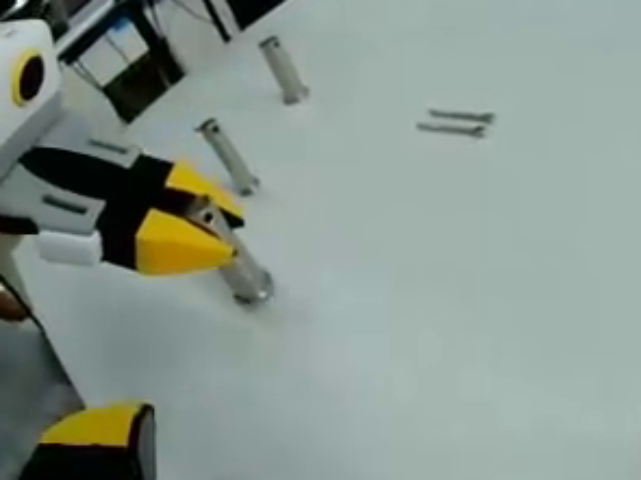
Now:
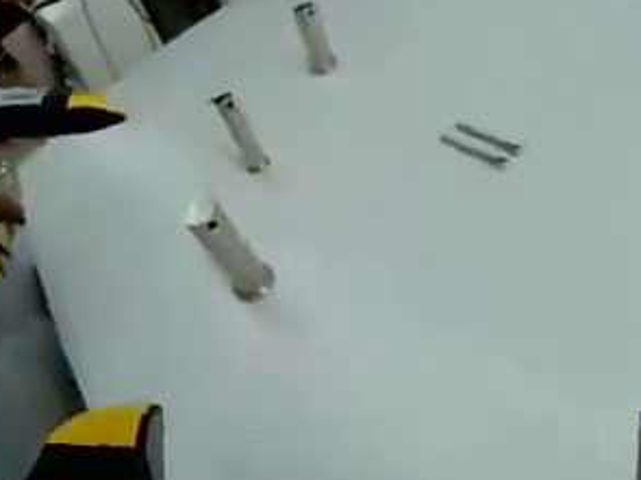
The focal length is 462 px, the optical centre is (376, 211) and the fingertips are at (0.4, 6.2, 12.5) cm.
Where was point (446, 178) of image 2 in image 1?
[428, 161]
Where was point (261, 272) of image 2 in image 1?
[260, 278]
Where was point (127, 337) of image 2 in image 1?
[129, 360]
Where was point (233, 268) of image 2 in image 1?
[232, 276]
